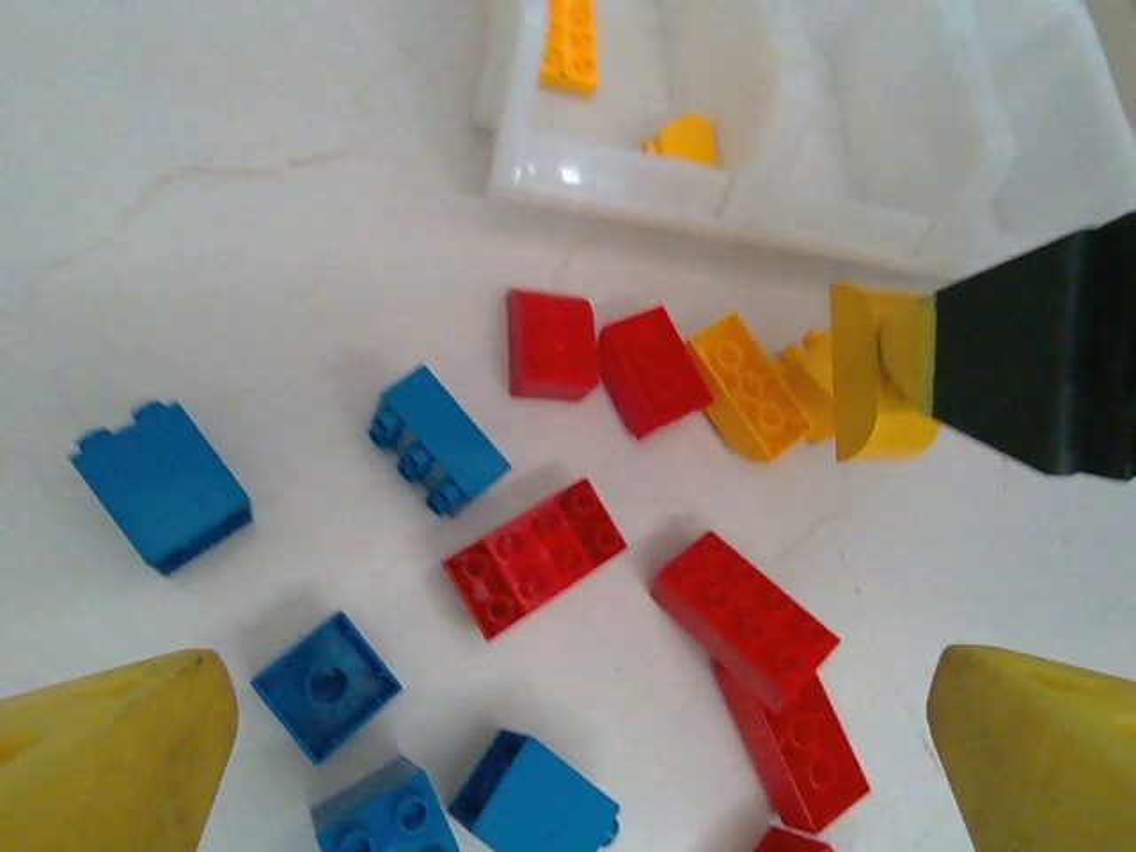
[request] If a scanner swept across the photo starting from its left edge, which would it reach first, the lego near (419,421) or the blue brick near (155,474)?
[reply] the blue brick
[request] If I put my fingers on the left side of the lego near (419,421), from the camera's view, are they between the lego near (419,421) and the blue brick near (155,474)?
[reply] yes
